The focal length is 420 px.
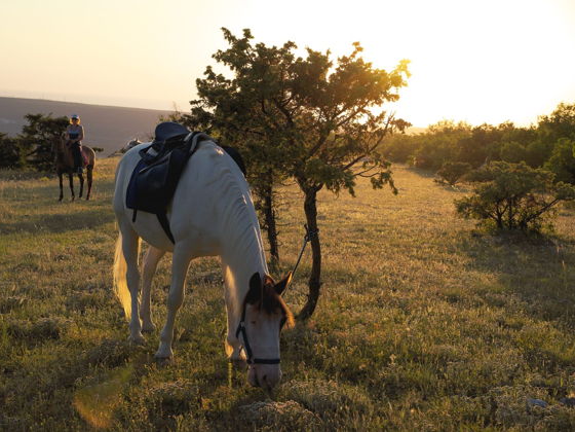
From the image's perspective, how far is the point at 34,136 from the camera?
27.4 metres

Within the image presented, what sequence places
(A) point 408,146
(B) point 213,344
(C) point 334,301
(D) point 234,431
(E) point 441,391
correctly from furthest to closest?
(A) point 408,146 → (C) point 334,301 → (B) point 213,344 → (E) point 441,391 → (D) point 234,431

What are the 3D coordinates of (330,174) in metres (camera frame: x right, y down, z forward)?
(0.55, -0.54, 5.49)

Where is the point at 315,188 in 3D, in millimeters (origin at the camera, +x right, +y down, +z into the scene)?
(418, -405, 6267)

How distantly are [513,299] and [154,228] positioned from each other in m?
6.19

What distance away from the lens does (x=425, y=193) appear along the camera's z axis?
25324 mm

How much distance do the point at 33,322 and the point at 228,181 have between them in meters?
3.80

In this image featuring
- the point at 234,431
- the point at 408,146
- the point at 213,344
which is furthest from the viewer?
the point at 408,146

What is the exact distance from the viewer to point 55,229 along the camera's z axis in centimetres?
1196

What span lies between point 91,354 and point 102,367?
362mm

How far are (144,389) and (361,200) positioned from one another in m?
18.4

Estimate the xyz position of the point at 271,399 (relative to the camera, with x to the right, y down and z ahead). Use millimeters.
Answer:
(-159, 1816, 4161)

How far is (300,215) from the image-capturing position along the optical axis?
16274mm

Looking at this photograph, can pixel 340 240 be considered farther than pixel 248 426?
Yes

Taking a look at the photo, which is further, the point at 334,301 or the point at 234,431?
the point at 334,301

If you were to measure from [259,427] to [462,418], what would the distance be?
191 centimetres

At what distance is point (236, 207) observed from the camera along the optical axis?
13.8ft

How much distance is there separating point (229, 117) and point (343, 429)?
168 inches

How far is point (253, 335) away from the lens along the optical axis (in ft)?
12.0

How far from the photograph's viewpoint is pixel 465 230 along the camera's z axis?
14.0 metres

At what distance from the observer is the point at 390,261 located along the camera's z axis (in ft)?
32.7

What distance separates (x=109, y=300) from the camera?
6.80 m

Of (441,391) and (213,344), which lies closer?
(441,391)
